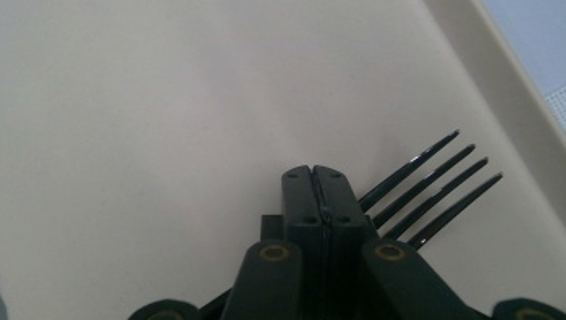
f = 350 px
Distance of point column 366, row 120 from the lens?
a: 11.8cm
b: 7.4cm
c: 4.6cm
a
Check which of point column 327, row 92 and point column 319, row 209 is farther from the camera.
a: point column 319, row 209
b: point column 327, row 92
b
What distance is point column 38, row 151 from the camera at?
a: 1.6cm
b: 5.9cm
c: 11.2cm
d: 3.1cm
c
